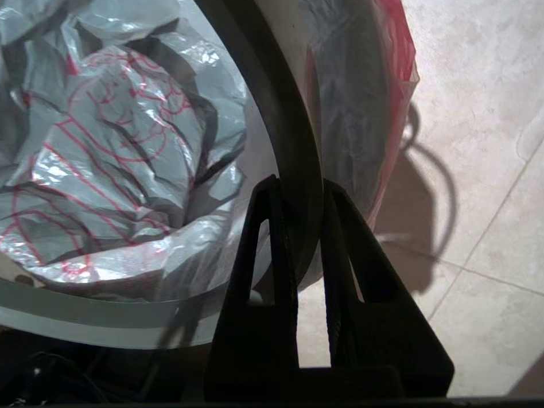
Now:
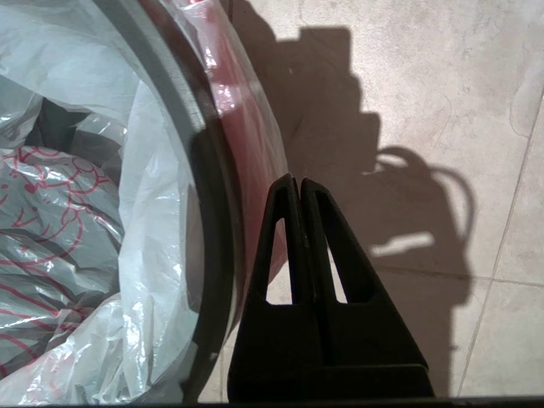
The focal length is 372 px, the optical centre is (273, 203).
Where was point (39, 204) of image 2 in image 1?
[135, 109]
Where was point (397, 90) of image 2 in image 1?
[435, 93]
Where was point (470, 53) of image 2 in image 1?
[504, 78]
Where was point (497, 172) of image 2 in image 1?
[493, 182]
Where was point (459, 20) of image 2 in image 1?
[504, 49]
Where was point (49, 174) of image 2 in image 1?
[150, 86]
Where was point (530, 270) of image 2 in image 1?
[493, 268]
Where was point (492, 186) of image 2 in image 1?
[486, 193]
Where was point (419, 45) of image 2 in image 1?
[465, 59]
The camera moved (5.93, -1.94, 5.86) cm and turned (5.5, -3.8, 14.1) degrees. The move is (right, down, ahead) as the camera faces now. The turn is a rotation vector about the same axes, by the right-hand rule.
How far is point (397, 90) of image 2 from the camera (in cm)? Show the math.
In image 1: (435, 93)
Lens distortion: small
Without the rotation = (435, 93) rotated by (-5.5, 3.8, -14.1) degrees = (432, 89)
Shift in x = 432 - 397 = 35 px
Pixels from centre = 432 - 273 = 159 px
Depth = (focal length * move right - pixels from centre * move ahead) / shift = (372 * 5.93 - 159 * 5.86) / 35 = (2205.96 - 931.74) / 35 = 1274.22 / 35 = 36.4 cm
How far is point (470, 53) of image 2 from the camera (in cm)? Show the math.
In image 1: (504, 78)
Lens distortion: small
Without the rotation = (504, 78) rotated by (-5.5, 3.8, -14.1) degrees = (497, 57)
Shift in x = 497 - 470 = 27 px
Pixels from centre = 497 - 273 = 224 px
Depth = (focal length * move right - pixels from centre * move ahead) / shift = (372 * 5.93 - 224 * 5.86) / 27 = (2205.96 - 1312.64) / 27 = 893.32 / 27 = 33.1 cm
